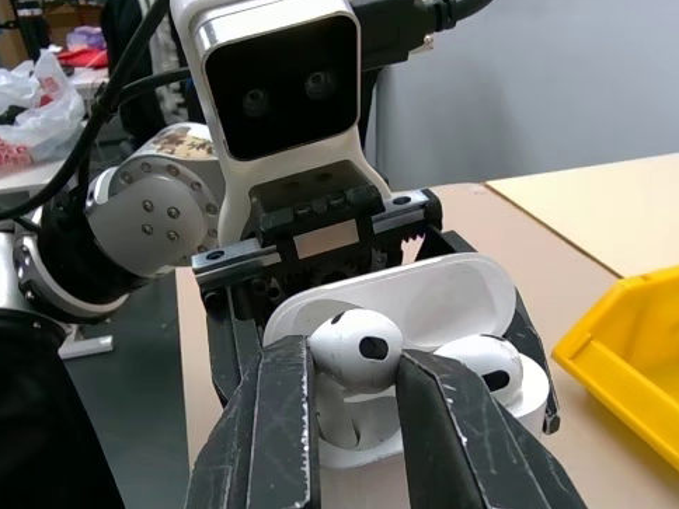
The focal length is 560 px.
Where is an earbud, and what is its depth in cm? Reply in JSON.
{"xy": [491, 356], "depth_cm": 10.5}
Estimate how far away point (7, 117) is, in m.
1.039
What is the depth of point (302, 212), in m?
0.150
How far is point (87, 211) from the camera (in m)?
0.254
